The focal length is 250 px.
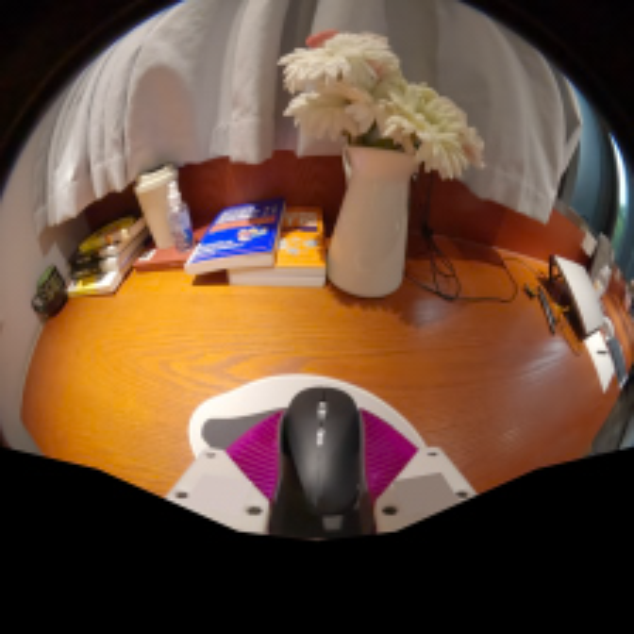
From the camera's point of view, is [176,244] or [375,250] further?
[176,244]

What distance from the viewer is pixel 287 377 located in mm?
275

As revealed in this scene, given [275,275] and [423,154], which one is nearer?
[423,154]

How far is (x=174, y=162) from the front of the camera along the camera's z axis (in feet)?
1.087

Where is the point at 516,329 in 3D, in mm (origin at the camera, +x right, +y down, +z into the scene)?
(362, 25, 339)

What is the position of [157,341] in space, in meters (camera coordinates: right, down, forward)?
(-0.230, 0.036, 0.300)

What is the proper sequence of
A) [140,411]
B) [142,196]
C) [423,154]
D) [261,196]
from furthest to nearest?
1. [261,196]
2. [142,196]
3. [140,411]
4. [423,154]

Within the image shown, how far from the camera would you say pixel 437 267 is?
17.39 inches

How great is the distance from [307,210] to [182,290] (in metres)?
0.292

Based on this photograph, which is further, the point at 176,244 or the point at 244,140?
the point at 176,244

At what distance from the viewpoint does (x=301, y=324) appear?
332 mm

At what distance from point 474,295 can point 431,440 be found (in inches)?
11.46

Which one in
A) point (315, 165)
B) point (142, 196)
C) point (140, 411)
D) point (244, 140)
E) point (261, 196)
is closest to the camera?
point (140, 411)

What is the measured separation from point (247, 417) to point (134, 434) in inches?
5.98

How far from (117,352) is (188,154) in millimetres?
362

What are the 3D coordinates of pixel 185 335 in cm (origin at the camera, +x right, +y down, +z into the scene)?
(-18.4, 2.7, 30.9)

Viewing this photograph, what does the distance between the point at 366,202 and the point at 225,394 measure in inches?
11.36

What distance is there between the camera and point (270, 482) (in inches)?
3.10

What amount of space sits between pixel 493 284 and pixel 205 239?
577 millimetres

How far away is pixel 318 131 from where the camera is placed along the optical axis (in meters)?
0.210

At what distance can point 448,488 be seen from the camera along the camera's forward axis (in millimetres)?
64

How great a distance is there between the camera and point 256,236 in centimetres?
37.4

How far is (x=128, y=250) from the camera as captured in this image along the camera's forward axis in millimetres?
383
